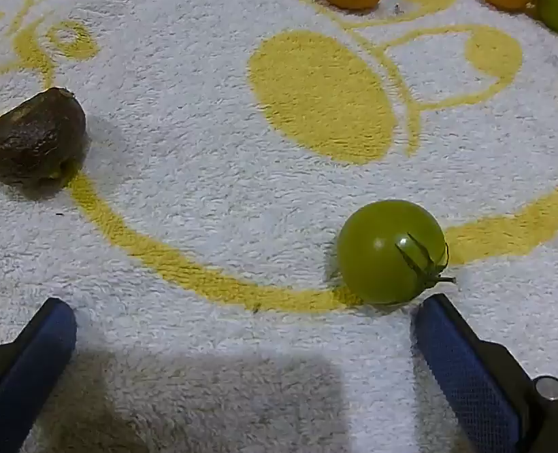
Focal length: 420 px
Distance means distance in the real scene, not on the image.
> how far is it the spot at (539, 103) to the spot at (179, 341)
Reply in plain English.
My estimate is 7.0 inches.
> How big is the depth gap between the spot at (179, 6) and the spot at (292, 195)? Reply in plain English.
Approximately 2.0 inches.
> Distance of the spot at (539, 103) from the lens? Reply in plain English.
The spot at (539, 103) sits about 6.3 inches away.
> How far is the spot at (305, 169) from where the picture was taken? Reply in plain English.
That's 5.4 inches.
